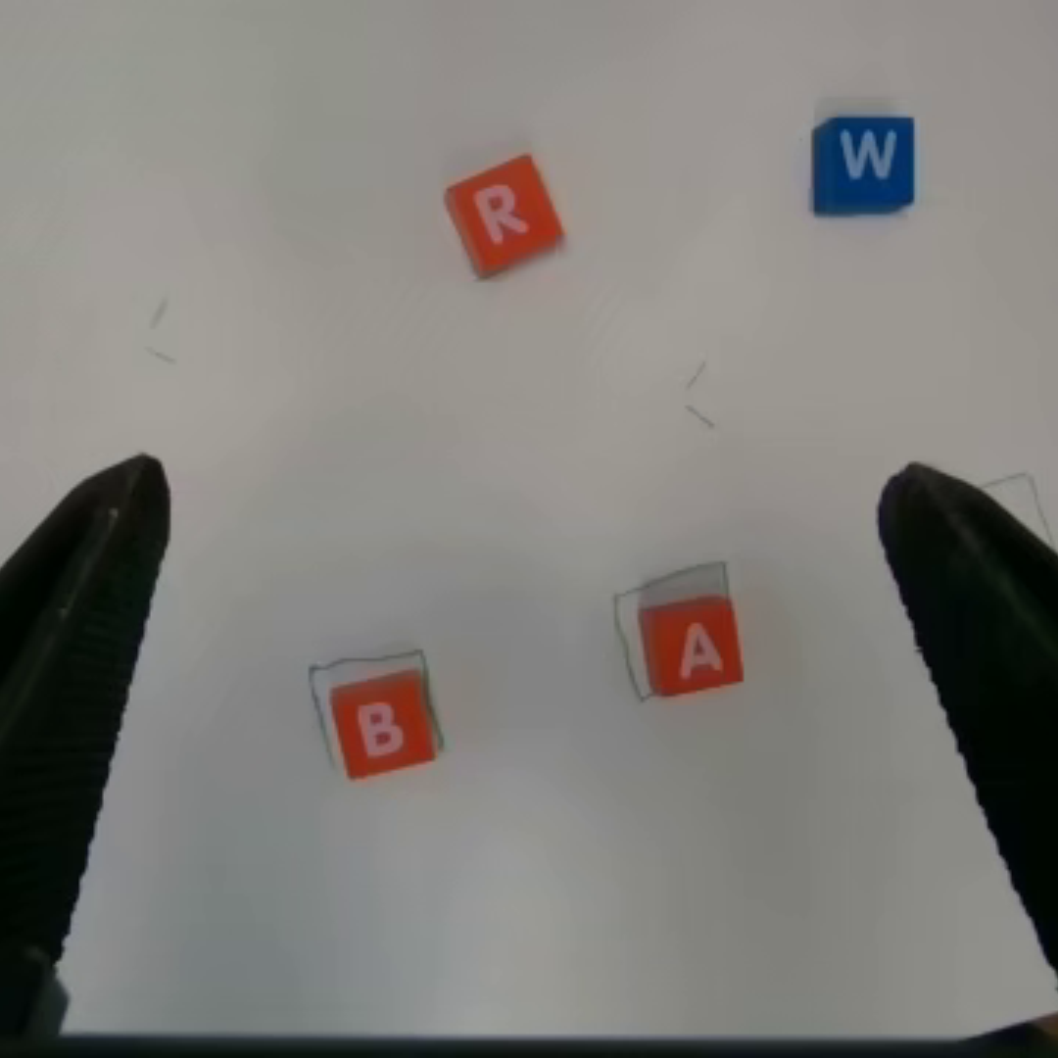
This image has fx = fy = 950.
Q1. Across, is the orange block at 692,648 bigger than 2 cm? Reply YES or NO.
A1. YES

